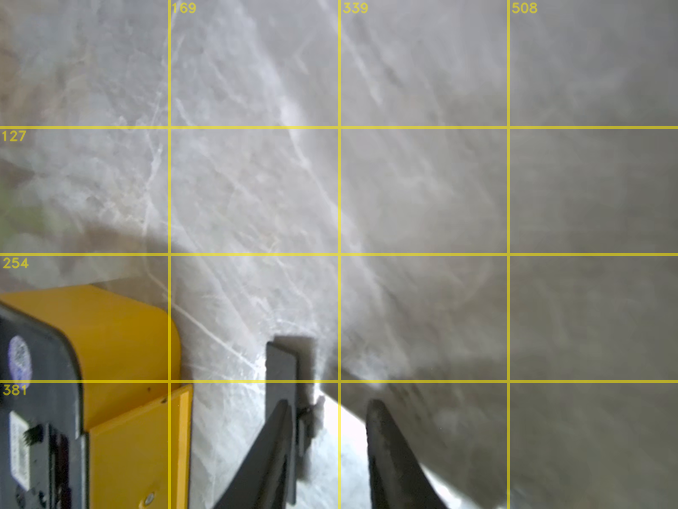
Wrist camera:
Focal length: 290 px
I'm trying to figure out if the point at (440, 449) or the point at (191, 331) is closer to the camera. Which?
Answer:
Looks like the point at (440, 449).
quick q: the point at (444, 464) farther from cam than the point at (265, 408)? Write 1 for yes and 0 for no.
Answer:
0
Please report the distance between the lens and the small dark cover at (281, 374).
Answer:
Looks like 11.0 centimetres.
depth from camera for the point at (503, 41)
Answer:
That's 7.9 centimetres.
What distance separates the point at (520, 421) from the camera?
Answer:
Maybe 8.3 centimetres.
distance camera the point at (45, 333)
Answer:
Its depth is about 10.7 centimetres.
